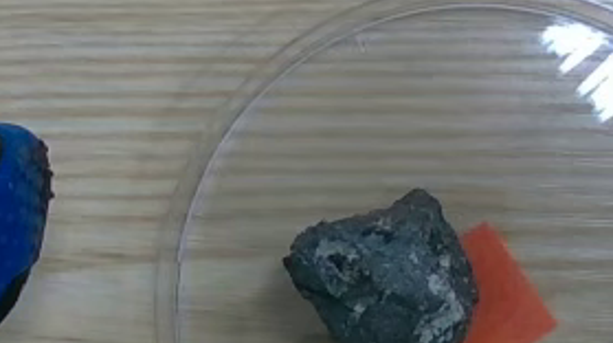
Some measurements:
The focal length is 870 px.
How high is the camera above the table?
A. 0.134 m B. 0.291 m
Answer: A. 0.134 m
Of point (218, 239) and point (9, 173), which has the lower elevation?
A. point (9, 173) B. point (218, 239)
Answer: B. point (218, 239)
